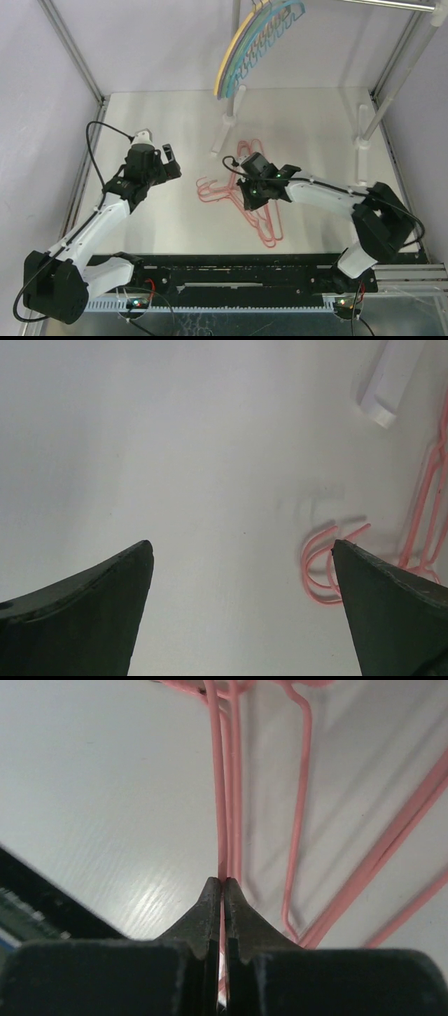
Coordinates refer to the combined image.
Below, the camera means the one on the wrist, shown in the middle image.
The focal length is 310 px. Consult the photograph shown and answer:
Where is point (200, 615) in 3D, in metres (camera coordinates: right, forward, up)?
(-0.020, 0.271, -0.094)

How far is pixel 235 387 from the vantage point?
279 millimetres

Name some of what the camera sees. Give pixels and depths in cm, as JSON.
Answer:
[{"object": "pink hooks", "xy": [320, 569], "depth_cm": 29.1}]

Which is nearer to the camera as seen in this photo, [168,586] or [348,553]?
[348,553]

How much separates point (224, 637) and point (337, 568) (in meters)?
0.169

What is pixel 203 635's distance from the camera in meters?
0.272

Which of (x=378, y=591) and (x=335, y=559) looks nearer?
(x=378, y=591)

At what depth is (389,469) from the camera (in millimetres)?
306

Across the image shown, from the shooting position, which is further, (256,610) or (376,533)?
(376,533)

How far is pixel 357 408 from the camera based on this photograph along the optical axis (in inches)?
11.82

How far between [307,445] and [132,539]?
180 millimetres

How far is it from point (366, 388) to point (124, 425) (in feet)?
0.774

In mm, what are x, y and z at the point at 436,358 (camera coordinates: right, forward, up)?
(232, 318, 163)

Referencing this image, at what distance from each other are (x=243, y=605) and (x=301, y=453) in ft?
0.495

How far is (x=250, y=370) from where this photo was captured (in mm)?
281

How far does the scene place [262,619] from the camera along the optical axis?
0.281m

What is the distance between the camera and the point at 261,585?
281mm

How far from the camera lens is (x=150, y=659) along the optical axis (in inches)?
10.38
